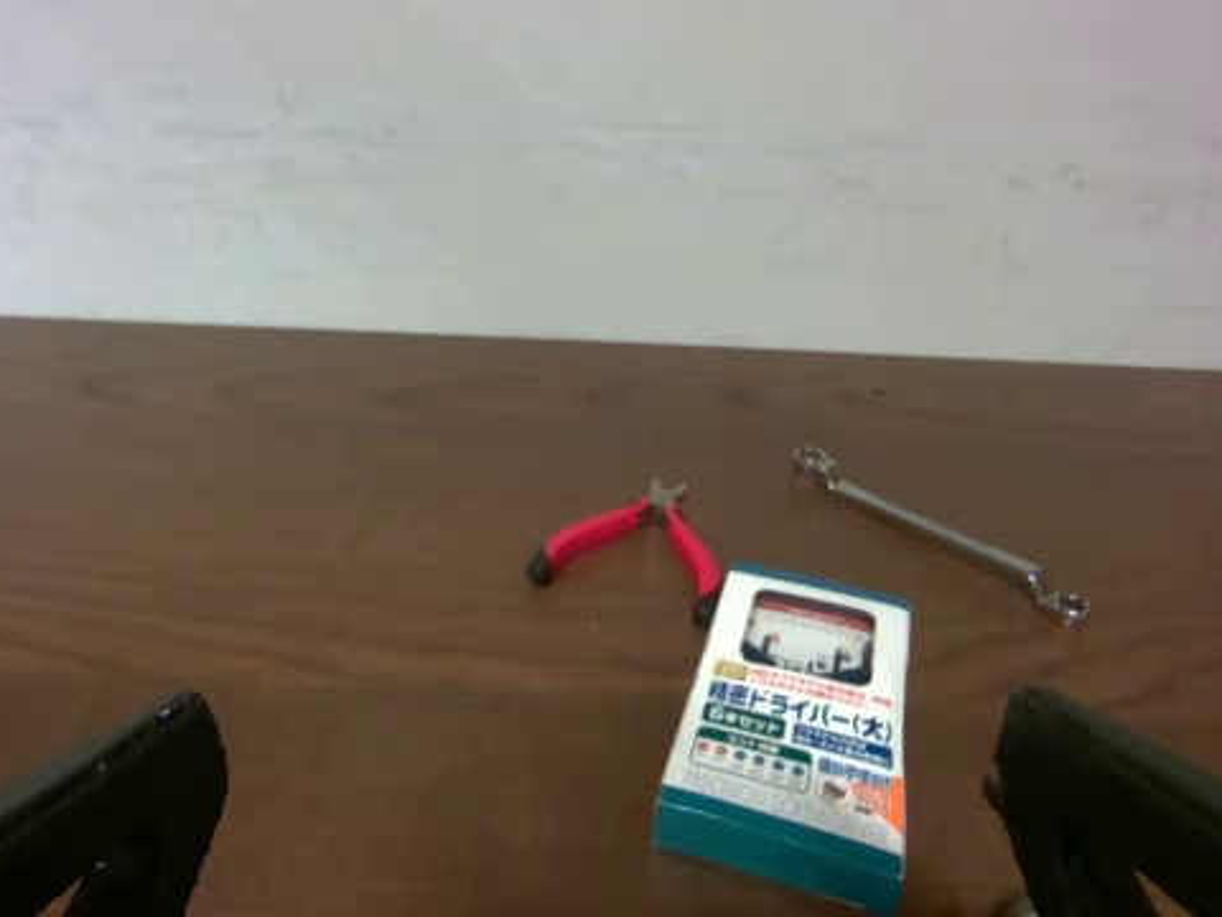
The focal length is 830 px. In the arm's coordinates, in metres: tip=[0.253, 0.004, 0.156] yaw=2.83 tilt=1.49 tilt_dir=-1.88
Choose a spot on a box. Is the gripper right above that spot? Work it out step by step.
Box: pixel (798, 734)
Spot straight below the gripper: below the image
Error right in the image ≈ 0.071 m
Error up in the image ≈ 0.134 m
Image right, in the arm's axes = (cos(yaw), sin(yaw)) = (cos(2.83), sin(2.83)) = (-0.952, 0.307)
Image up, in the arm's axes = (-sin(yaw), cos(yaw)) = (-0.307, -0.952)
Move = error right * image right + error up * image up = 0.071 * (-0.952, 0.307) + 0.134 * (-0.307, -0.952) = (-0.109, -0.106) m
Goal = tip + move = (0.253, 0.004) + (-0.109, -0.106) = (0.144, -0.102) m
Length of the move = sqrt((-0.109)^2 + (-0.106)^2) = 0.152 m
Lined up (within 0.02 m)? 0.152 >= 0.02, so no
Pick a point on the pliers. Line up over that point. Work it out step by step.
Pliers: pixel (596, 533)
Spot straight below the gripper: below the image
Error right in the image ≈ 0.002 m
Error up in the image ≈ 0.268 m
Image right, in the arm's axes = (cos(yaw), sin(yaw)) = (cos(2.83), sin(2.83)) = (-0.952, 0.307)
Image up, in the arm's axes = (-sin(yaw), cos(yaw)) = (-0.307, -0.952)
Move = error right * image right + error up * image up = 0.002 * (-0.952, 0.307) + 0.268 * (-0.307, -0.952) = (-0.084, -0.255) m
Goal = tip + move = (0.253, 0.004) + (-0.084, -0.255) = (0.169, -0.251) m
Length of the move = sqrt((-0.084)^2 + (-0.255)^2) = 0.268 m
Already lined up (within 0.02 m)? 0.268 >= 0.02, so no
